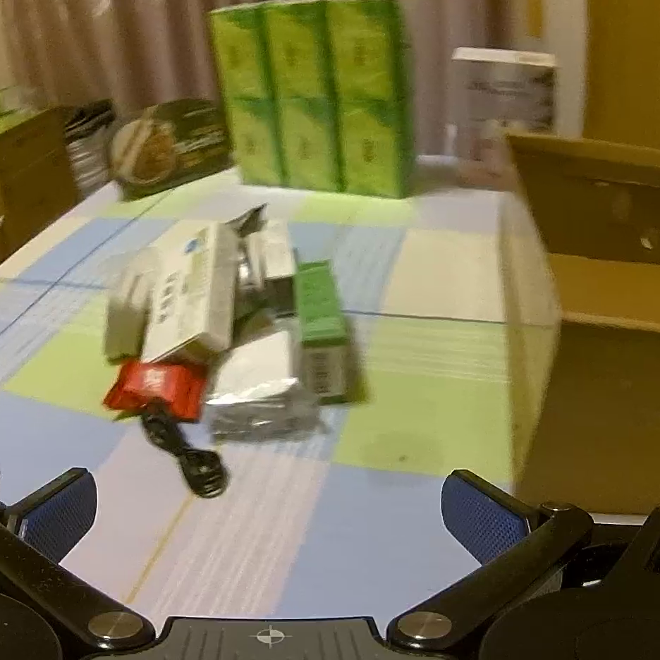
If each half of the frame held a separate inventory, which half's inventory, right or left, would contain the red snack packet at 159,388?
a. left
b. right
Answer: a.
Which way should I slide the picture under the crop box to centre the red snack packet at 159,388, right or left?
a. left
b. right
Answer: b.
